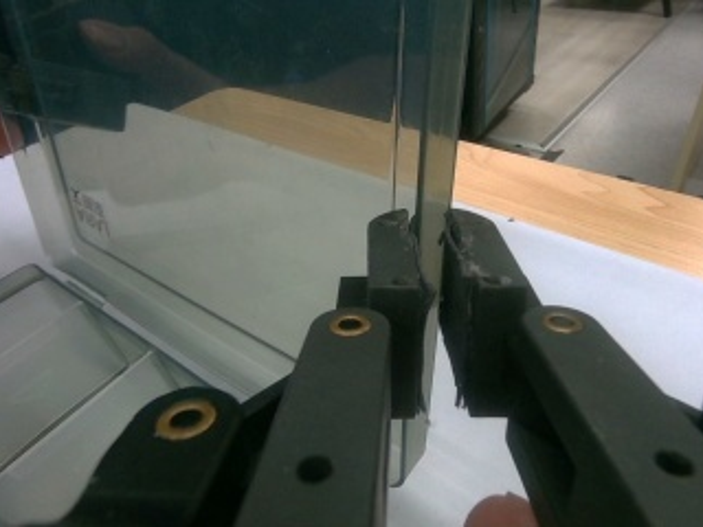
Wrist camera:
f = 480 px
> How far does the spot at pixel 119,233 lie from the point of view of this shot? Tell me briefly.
Roughly 0.214 m from the viewpoint.
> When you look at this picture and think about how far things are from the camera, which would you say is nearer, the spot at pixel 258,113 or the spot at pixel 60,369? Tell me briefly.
the spot at pixel 258,113
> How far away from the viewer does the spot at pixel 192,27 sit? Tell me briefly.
The camera is 0.152 m from the spot at pixel 192,27.
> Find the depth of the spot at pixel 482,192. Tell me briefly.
Maybe 0.326 m.
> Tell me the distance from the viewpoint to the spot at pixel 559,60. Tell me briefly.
Approximately 2.290 m.
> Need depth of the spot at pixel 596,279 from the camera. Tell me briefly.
I'd say 0.220 m.
